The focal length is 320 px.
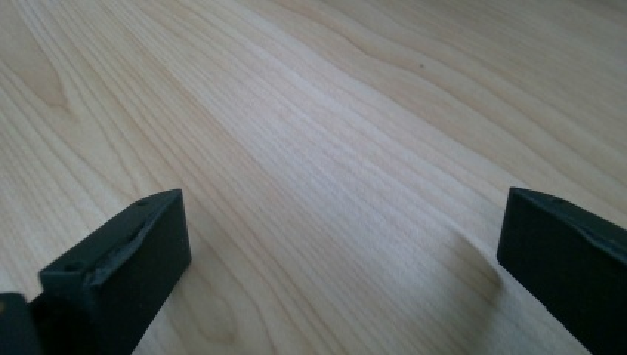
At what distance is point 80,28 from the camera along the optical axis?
15.3 centimetres

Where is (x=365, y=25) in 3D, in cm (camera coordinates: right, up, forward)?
(2.6, 7.4, 15.6)

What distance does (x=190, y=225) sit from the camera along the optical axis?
10.9cm

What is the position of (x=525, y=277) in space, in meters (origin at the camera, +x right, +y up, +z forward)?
(0.053, -0.025, 0.079)

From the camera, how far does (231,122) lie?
0.129m

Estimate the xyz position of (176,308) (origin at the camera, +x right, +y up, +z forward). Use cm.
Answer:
(-4.2, -4.0, 9.7)

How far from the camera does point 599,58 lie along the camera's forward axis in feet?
0.491

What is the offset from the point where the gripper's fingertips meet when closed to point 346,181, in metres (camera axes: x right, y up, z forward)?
(0.004, 0.005, 0.006)

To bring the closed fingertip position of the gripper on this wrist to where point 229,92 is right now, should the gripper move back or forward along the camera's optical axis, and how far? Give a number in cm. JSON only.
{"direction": "forward", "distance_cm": 2.3}

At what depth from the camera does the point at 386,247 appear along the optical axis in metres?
0.107

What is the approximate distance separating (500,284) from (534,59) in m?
0.109

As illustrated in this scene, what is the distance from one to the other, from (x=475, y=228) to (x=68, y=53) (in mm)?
187

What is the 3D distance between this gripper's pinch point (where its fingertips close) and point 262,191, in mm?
27

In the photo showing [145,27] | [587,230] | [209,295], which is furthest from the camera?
[145,27]

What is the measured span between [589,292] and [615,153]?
96mm

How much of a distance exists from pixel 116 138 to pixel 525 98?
0.170 metres

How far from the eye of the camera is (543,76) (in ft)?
0.473

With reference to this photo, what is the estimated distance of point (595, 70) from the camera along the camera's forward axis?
146mm

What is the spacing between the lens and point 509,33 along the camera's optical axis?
0.513 ft

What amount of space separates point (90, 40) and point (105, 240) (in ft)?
0.436

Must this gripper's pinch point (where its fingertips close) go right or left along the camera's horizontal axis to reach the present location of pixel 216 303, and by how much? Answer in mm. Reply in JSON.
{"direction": "left", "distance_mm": 38}

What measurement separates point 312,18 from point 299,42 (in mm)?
18

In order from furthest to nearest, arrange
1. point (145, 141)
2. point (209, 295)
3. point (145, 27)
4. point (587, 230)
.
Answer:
1. point (145, 27)
2. point (145, 141)
3. point (209, 295)
4. point (587, 230)

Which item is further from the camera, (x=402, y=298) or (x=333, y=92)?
(x=333, y=92)

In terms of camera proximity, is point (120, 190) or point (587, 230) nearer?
point (587, 230)

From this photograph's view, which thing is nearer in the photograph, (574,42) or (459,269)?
(459,269)

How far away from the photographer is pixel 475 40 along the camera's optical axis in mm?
154
